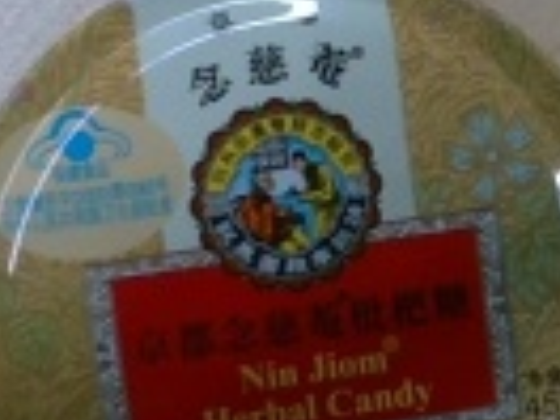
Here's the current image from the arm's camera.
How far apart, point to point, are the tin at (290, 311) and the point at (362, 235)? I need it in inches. 0.4 in
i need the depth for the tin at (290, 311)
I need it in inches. 3.5 in
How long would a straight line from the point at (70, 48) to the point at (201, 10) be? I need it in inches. 0.5 in
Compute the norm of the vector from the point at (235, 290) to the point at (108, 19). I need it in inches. 1.1 in
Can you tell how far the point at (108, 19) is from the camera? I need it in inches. 3.4 in
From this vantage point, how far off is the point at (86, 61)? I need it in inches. 3.4 in
